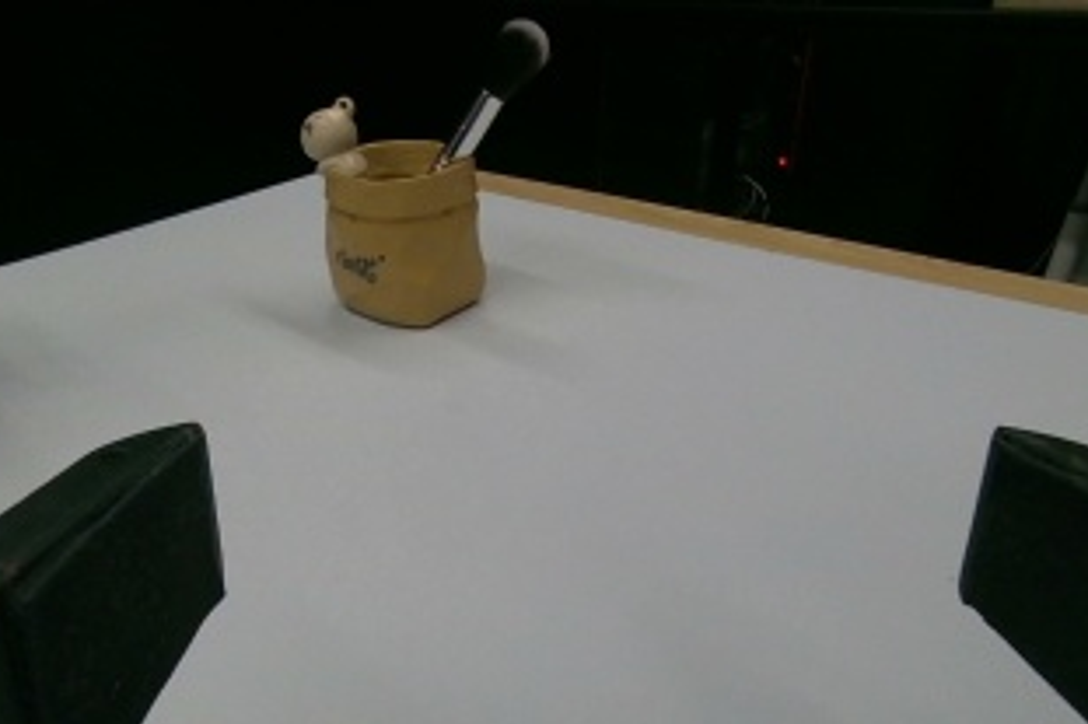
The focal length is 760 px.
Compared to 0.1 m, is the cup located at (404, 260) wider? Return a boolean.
false

